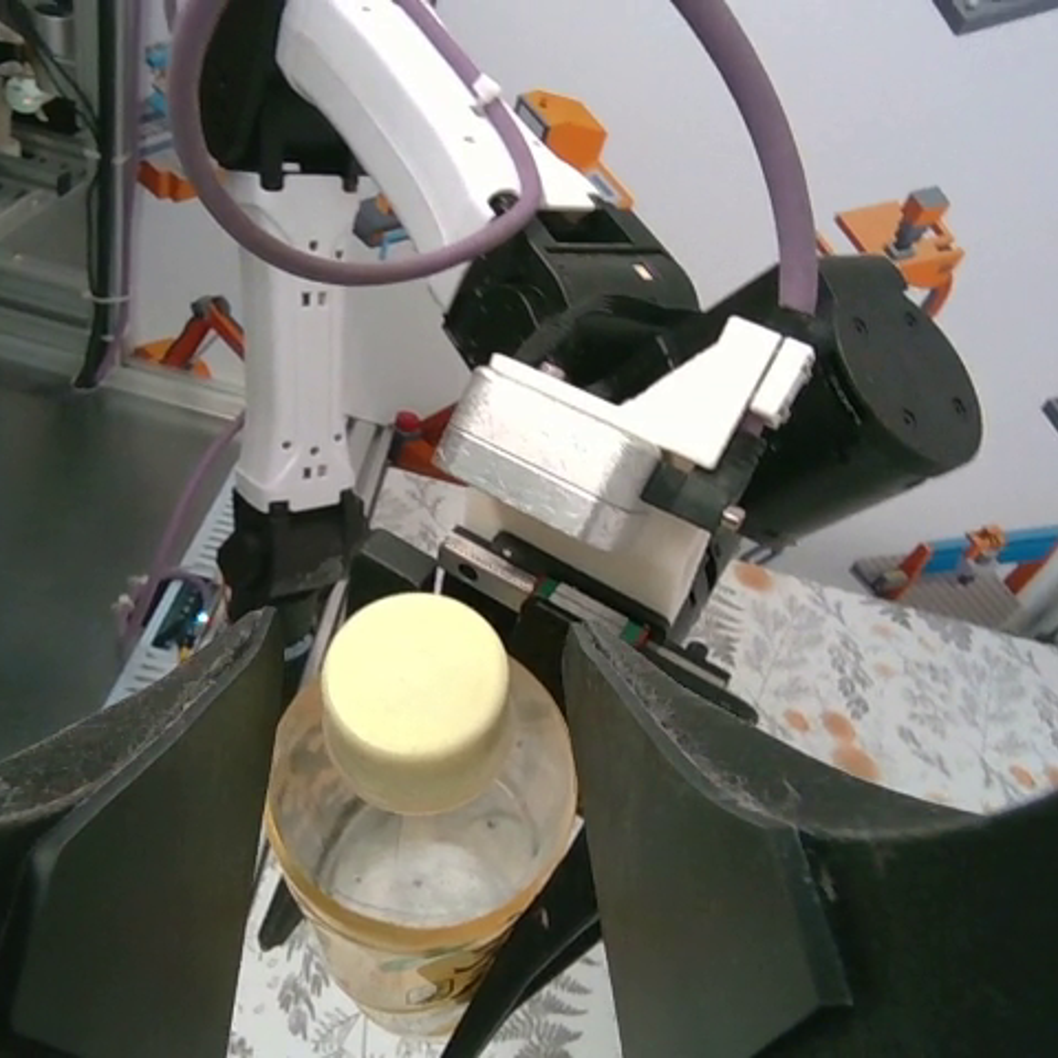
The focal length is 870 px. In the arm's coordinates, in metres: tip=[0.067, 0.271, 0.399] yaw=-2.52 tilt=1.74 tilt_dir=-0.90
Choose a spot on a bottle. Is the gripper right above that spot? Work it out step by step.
Bottle: pixel (419, 803)
Where the gripper would land: (421, 637)
Offset right in the image ≈ 0.002 m
Offset up in the image ≈ -0.026 m
Image right, in the arm's axes = (cos(yaw), sin(yaw)) = (cos(-2.52), sin(-2.52)) = (-0.813, -0.582)
Image up, in the arm's axes = (-sin(yaw), cos(yaw)) = (0.582, -0.813)
Move = offset right * image right + offset up * image up = 0.002 * (-0.813, -0.582) + (-0.026) * (0.582, -0.813) = (-0.017, 0.020) m
New position = tip + move = (0.067, 0.271) + (-0.017, 0.020) = (0.050, 0.291) m
Distance to move = sqrt((-0.017)^2 + 0.020^2) = 0.026 m
Lined up (within 0.02 m)? 0.026 >= 0.02, so no
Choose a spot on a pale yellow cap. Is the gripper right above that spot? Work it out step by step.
Pale yellow cap: pixel (415, 682)
Where the gripper would land: (421, 637)
Offset right in the image ≈ -0.002 m
Offset up in the image ≈ -0.015 m
Image right, in the arm's axes = (cos(yaw), sin(yaw)) = (cos(-2.52), sin(-2.52)) = (-0.813, -0.582)
Image up, in the arm's axes = (-sin(yaw), cos(yaw)) = (0.582, -0.813)
Move = offset right * image right + offset up * image up = -0.002 * (-0.813, -0.582) + (-0.015) * (0.582, -0.813) = (-0.007, 0.013) m
New position = tip + move = (0.067, 0.271) + (-0.007, 0.013) = (0.060, 0.284) m
Distance to move = sqrt((-0.007)^2 + 0.013^2) = 0.015 m
Lined up (within 0.02 m)? 0.015 < 0.02, so yes
